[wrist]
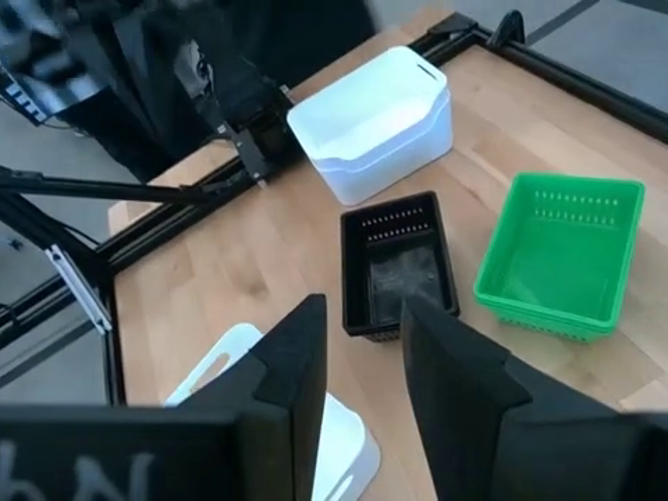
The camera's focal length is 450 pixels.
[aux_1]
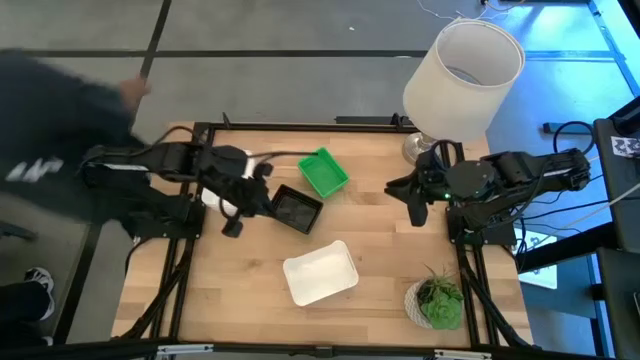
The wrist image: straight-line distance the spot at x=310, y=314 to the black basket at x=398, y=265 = 17.7 inches
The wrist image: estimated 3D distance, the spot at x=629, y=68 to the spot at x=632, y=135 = 59.1 inches
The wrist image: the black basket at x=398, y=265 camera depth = 21.1 inches
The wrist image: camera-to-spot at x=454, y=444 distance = 2.9 inches
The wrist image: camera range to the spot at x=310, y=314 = 3.7 inches
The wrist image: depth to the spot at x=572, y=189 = 18.0 inches
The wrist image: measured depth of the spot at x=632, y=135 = 20.9 inches
